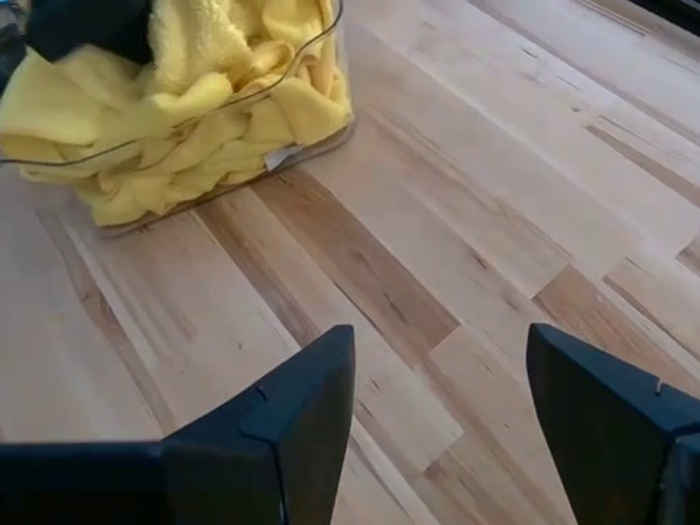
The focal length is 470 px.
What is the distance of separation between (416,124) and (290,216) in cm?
12.6

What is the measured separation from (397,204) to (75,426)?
10.33 inches

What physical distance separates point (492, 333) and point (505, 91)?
0.684 feet

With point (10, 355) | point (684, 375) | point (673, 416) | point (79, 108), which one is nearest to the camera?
point (673, 416)

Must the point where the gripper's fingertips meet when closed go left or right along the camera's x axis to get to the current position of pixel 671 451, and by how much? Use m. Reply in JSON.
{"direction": "right", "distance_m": 0.017}

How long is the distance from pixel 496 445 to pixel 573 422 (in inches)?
8.20

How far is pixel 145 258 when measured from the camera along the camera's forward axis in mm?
376

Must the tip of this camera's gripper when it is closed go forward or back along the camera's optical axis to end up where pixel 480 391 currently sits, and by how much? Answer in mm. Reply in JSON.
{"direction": "forward", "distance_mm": 175}

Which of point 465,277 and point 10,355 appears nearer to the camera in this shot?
point 465,277

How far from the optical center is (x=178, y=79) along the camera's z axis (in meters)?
0.28

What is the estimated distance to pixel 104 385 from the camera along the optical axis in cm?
33.5

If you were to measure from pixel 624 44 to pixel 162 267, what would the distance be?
417 millimetres

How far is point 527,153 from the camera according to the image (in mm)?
349

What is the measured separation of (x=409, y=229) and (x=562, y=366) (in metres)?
0.26

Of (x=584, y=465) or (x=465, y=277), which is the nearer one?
(x=584, y=465)

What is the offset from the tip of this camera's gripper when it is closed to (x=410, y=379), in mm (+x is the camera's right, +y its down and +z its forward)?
(16, 55, 187)

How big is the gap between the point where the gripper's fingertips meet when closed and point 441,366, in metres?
0.20

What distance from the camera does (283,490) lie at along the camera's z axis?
6.2 cm

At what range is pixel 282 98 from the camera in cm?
31.9

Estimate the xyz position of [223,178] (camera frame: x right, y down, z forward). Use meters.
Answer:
(-0.096, -0.065, 0.380)

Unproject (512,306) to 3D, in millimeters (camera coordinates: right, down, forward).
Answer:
(107, 29, 300)

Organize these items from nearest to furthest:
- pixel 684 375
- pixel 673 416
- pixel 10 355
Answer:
1. pixel 673 416
2. pixel 684 375
3. pixel 10 355

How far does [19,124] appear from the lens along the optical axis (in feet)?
0.96

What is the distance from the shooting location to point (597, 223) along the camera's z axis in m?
0.31

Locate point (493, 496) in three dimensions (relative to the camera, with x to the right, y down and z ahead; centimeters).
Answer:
(8.0, 13.1, 25.6)

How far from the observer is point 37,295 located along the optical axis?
1.250 ft

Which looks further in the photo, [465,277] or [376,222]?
[376,222]
